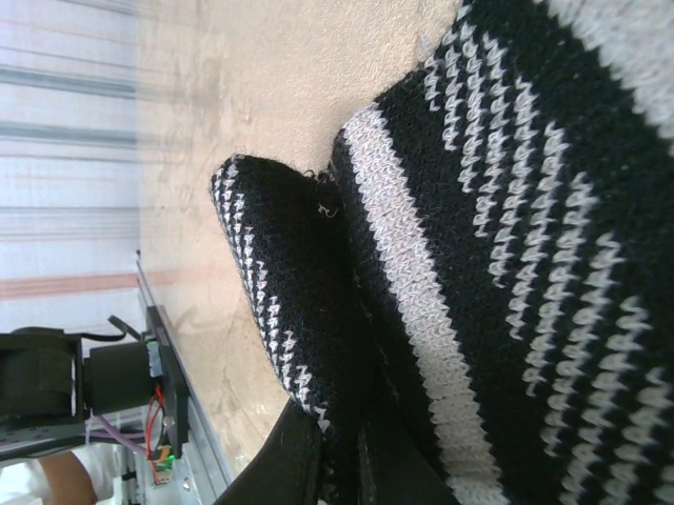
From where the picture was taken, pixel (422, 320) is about seven centimetres away.
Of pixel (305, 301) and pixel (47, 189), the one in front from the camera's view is pixel (305, 301).
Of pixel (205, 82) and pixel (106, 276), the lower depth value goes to pixel (205, 82).
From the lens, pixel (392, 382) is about eight centimetres away.
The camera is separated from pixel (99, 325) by sixty-seven centimetres.
